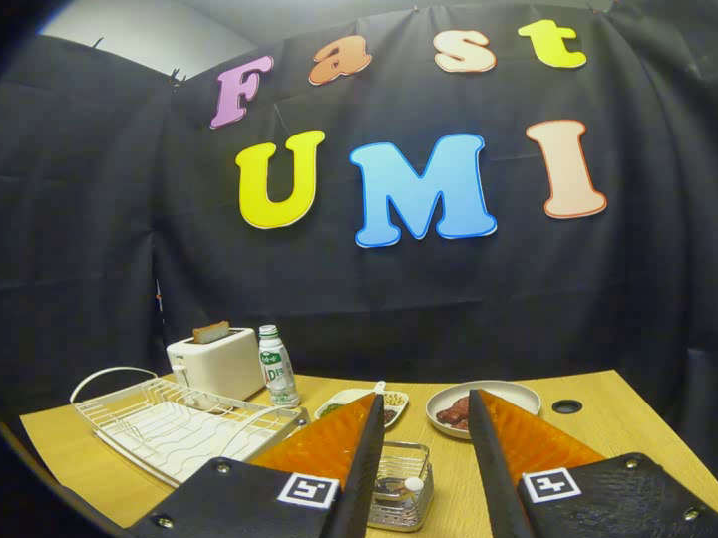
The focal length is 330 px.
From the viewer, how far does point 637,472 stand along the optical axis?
0.043 metres

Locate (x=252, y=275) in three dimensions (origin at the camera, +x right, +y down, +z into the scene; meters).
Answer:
(-0.314, 0.021, 0.927)

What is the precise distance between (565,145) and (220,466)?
2.881 feet

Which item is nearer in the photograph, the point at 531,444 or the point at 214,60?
the point at 531,444

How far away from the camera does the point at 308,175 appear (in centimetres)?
86.2

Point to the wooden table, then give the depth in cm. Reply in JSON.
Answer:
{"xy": [637, 424], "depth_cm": 29.4}

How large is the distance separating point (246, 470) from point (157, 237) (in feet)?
4.164

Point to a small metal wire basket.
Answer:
(400, 494)

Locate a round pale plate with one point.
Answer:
(499, 389)

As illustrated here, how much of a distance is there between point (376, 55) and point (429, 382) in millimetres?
1089

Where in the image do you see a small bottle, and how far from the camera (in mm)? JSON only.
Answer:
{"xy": [276, 365], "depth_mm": 592}

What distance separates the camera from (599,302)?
615 mm

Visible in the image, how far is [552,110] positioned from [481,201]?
0.362 m

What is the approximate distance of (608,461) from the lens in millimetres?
53

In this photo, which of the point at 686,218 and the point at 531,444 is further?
the point at 686,218

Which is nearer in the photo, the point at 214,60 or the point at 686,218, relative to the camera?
the point at 686,218

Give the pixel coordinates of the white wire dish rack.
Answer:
(179, 424)

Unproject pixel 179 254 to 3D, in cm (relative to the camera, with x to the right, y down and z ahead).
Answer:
(-64.5, -5.6, 103.3)

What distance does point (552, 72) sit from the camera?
2.058 ft

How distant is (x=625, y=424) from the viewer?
30.7 cm

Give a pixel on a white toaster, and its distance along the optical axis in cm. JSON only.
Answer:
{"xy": [215, 363], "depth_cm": 57.2}

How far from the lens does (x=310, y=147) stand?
86.2 cm

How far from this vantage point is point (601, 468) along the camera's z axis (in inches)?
2.04
